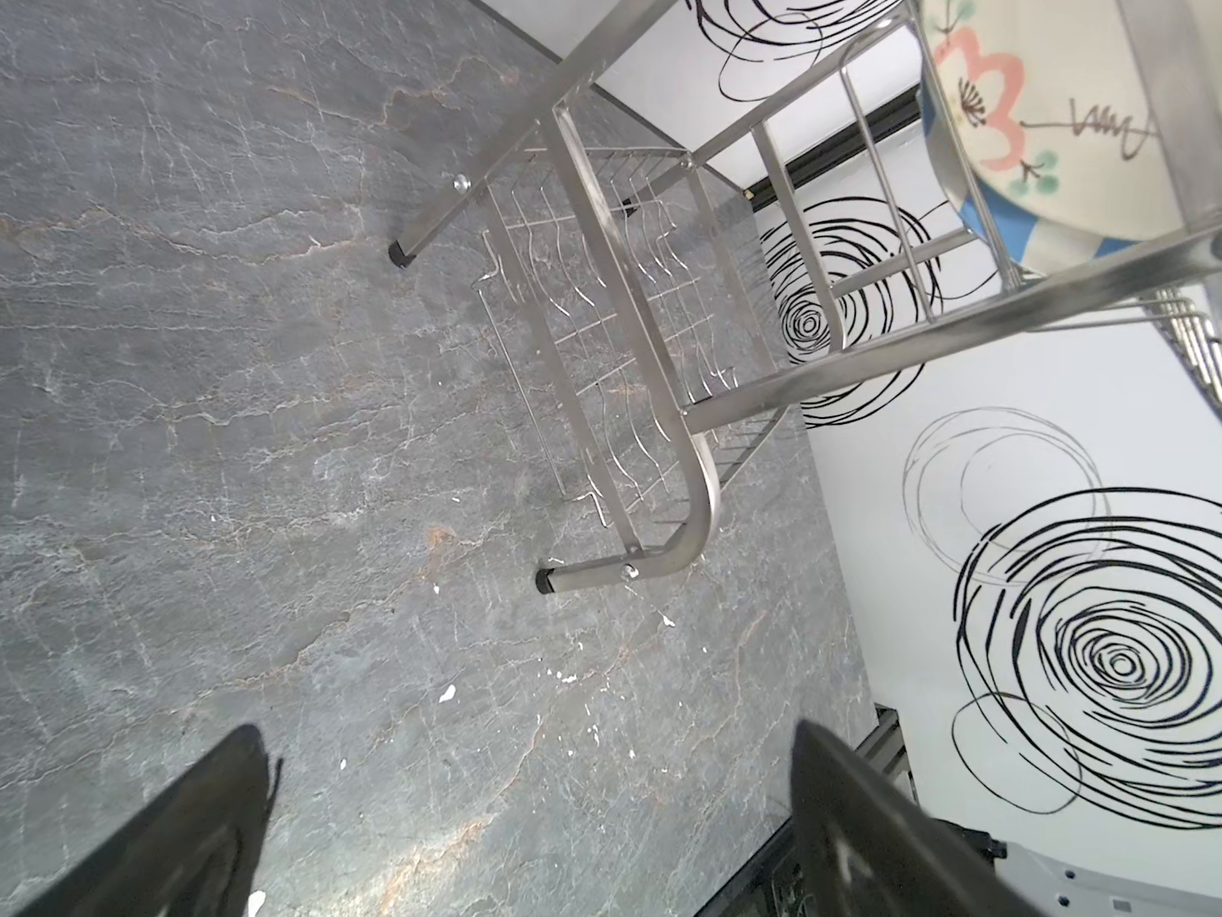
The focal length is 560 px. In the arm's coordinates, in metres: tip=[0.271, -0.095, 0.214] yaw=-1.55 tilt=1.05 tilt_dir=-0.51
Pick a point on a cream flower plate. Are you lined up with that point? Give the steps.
Cream flower plate: at (1038, 77)
Where the gripper would land if it went straight down: (202, 706)
Error right in the picture ≈ 0.200 m
Error up in the picture ≈ 0.226 m
Picture right, in the arm's axes = (cos(yaw), sin(yaw)) = (cos(-1.55), sin(-1.55)) = (0.021, -1.000)
Picture up, in the arm's axes = (-sin(yaw), cos(yaw)) = (1.000, 0.021)
Move = error right * picture right + error up * picture up = 0.200 * (0.021, -1.000) + 0.226 * (1.000, 0.021) = (0.230, -0.195) m
Goal = tip + move = (0.271, -0.095) + (0.230, -0.195) = (0.501, -0.290) m
Distance to move = sqrt(0.230^2 + (-0.195)^2) = 0.302 m
Lined up (within 0.02 m)? 0.302 >= 0.02, so no
